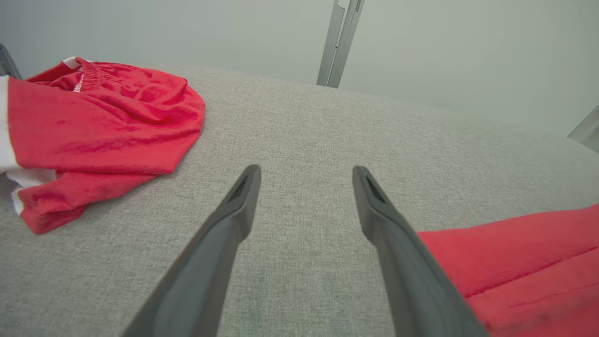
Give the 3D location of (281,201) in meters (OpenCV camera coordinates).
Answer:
(-0.016, 0.035, 0.195)

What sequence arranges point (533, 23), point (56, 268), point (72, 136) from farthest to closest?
point (533, 23) > point (72, 136) > point (56, 268)

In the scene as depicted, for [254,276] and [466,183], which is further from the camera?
[466,183]

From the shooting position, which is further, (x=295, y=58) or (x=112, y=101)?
(x=295, y=58)

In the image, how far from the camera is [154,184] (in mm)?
187

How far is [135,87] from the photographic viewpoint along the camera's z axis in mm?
264

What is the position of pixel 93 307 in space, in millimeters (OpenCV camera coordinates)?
(-120, 86, 124)

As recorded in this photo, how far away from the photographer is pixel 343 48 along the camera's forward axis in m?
0.668

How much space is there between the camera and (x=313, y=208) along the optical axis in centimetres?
19.5

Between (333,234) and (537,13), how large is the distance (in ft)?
2.932

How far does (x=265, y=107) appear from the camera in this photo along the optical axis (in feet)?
1.003

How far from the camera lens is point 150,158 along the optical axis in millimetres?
186

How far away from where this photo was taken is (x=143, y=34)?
0.642 m

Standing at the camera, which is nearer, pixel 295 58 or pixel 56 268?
pixel 56 268

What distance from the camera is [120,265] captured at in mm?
141

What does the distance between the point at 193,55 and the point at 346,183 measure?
68.1 centimetres

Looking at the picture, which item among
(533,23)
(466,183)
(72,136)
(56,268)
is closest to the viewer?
(56,268)

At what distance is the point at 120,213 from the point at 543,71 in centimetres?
111.3

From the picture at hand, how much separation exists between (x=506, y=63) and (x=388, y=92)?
0.365 meters

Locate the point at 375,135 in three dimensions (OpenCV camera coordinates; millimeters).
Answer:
(100, -34, 300)

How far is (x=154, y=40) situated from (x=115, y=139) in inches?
25.58

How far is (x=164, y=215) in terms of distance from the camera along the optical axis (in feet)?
0.555

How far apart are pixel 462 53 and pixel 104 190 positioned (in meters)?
0.880
